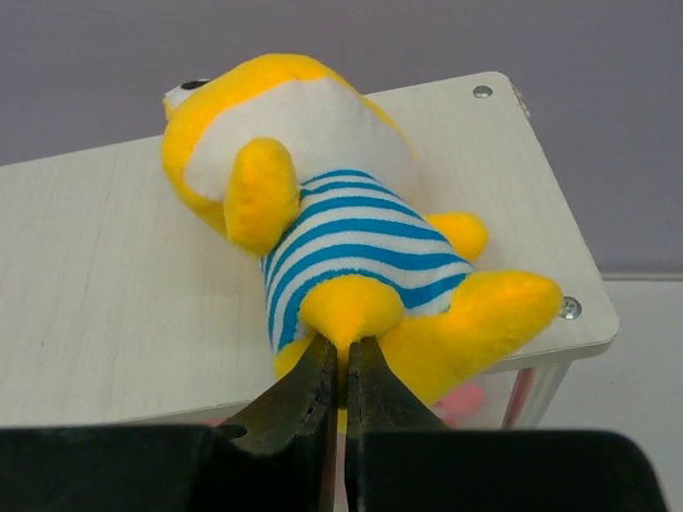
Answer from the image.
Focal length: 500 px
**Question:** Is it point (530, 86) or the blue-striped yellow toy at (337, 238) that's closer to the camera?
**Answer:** The blue-striped yellow toy at (337, 238).

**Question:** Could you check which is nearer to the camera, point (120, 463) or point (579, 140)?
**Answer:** Point (120, 463).

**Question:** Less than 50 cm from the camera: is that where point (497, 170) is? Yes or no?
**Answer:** Yes.

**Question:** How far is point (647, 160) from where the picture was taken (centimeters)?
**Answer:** 45.2 cm.

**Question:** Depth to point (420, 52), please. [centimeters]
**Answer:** 39.3 cm.

